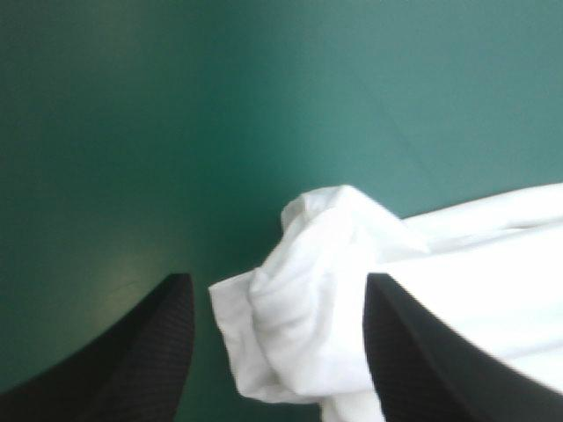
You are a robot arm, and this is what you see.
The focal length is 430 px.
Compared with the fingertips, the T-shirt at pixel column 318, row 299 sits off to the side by 20 mm to the right.
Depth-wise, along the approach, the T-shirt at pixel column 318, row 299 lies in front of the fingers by 92 mm.
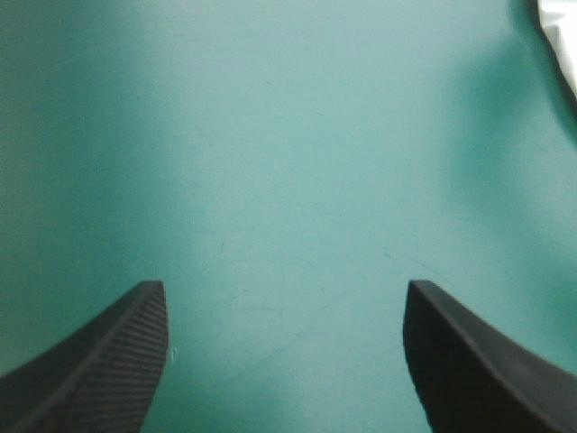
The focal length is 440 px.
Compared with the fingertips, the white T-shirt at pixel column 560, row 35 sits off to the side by 251 mm to the right.
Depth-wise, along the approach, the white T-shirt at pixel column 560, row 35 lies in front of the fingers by 330 mm.
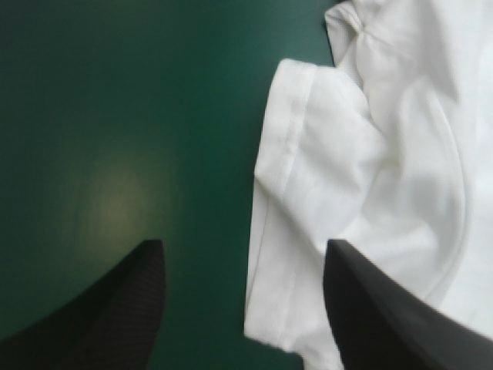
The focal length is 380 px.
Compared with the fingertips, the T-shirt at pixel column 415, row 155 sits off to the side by 93 mm to the right.
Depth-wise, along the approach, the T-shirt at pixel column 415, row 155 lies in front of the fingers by 94 mm.
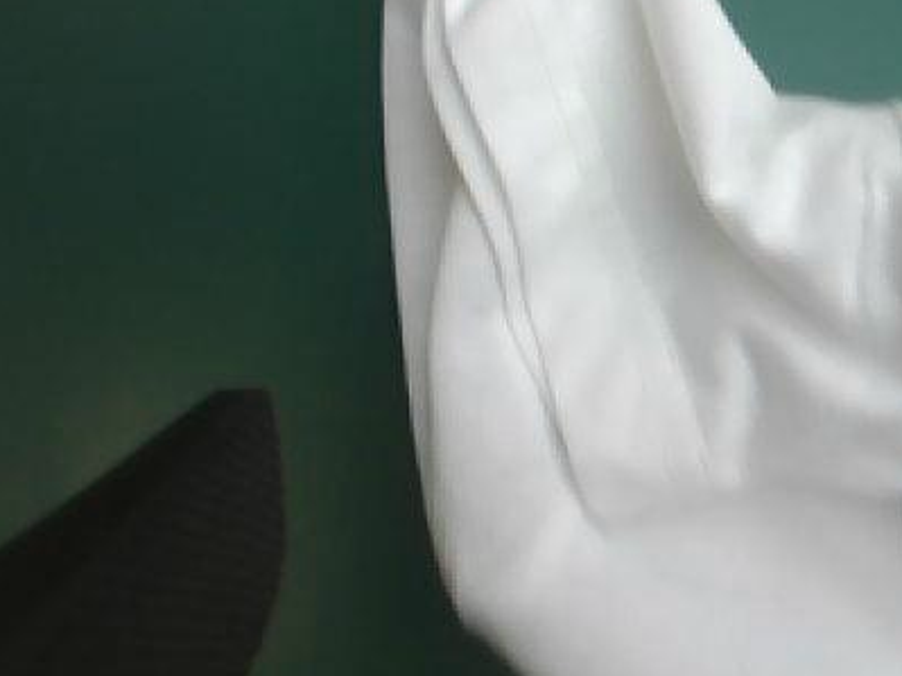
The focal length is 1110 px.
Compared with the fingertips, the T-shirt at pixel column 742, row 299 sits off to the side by 31 mm to the right.
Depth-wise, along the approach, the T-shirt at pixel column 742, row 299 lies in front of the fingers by 112 mm.
